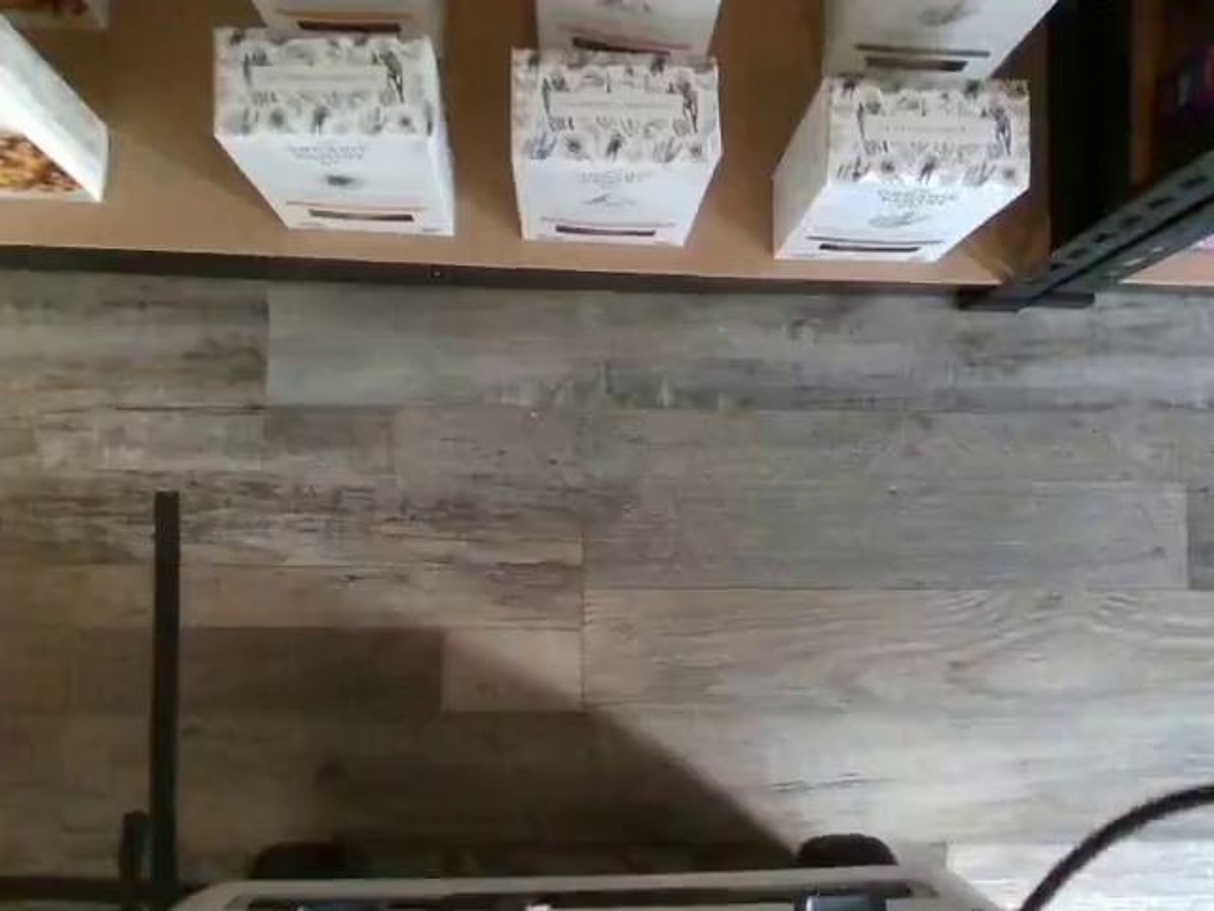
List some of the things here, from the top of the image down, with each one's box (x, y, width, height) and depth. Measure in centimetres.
1. white snack box: [0, 17, 110, 184], 74.1 cm
2. white snack box: [214, 28, 241, 207], 65.5 cm
3. white snack box: [512, 51, 211, 196], 66.3 cm
4. white snack box: [774, 74, 256, 188], 66.7 cm

